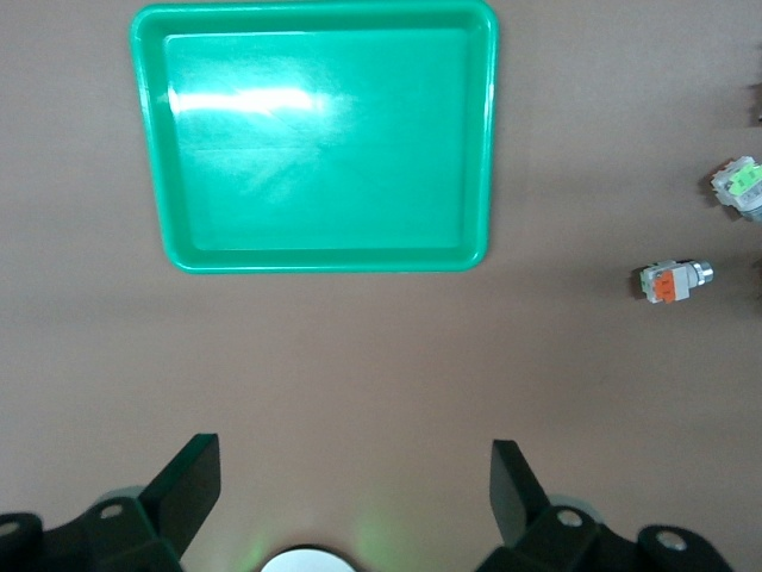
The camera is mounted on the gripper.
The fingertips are 35.5 centimetres off the table.
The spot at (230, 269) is 2.1 centimetres above the table.
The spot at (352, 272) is 2.1 centimetres above the table.
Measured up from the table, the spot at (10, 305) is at 0.0 centimetres.
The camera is 49.1 centimetres above the table.
